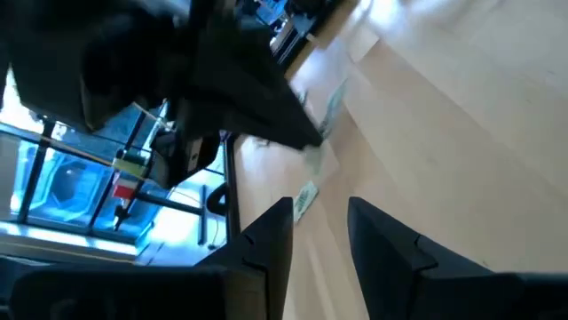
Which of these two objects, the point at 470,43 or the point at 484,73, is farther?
the point at 470,43

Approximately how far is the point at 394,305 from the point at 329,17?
0.572 meters

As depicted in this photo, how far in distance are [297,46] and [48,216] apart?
4484 millimetres

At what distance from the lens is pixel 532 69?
232 millimetres

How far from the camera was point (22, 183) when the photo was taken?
130.94 inches

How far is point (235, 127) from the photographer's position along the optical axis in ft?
0.588

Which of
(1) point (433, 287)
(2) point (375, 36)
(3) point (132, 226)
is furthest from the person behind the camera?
(3) point (132, 226)

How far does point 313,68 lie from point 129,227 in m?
4.399

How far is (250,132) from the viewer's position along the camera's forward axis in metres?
0.177

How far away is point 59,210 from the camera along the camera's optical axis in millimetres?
3677

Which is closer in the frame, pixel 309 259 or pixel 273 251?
pixel 273 251

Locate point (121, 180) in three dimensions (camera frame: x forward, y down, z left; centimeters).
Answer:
(210.2, 13.3, 121.8)

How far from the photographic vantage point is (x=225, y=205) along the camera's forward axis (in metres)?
0.586

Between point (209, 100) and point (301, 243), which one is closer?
point (209, 100)

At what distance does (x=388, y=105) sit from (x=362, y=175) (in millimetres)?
91

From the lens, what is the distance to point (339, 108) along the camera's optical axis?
42.4 centimetres

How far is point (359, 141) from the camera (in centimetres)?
36.5

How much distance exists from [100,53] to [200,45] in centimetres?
4.6

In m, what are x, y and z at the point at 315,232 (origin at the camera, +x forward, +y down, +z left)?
(0.372, 0.090, -0.037)

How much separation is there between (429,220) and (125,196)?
238.8cm

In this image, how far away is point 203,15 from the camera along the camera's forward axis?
156 millimetres

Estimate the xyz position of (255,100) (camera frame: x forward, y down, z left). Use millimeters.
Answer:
(166, -36, 18)

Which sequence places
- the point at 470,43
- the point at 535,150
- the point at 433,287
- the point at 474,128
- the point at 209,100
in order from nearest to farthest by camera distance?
the point at 433,287, the point at 209,100, the point at 535,150, the point at 474,128, the point at 470,43
